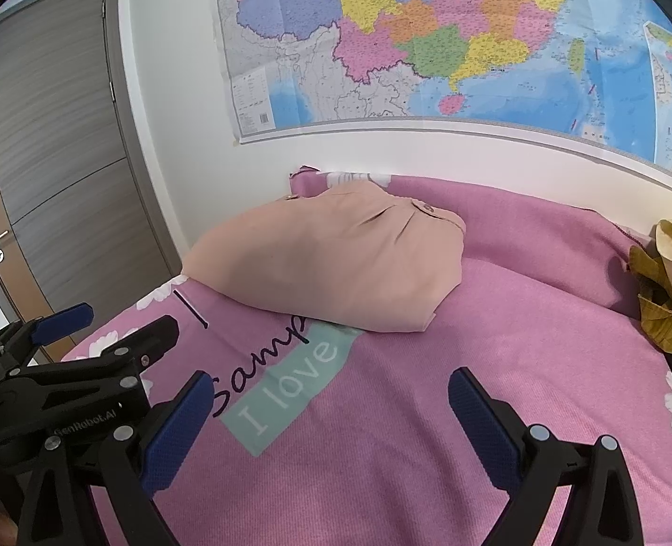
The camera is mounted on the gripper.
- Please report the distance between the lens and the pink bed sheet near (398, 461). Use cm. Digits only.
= 14.5
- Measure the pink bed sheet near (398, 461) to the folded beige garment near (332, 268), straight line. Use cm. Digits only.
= 16.6
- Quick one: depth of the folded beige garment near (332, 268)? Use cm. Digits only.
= 25.7
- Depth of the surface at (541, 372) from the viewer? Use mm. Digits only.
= 174
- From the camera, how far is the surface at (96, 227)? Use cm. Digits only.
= 91.1
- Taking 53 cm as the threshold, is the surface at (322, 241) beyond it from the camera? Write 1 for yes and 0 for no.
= 0
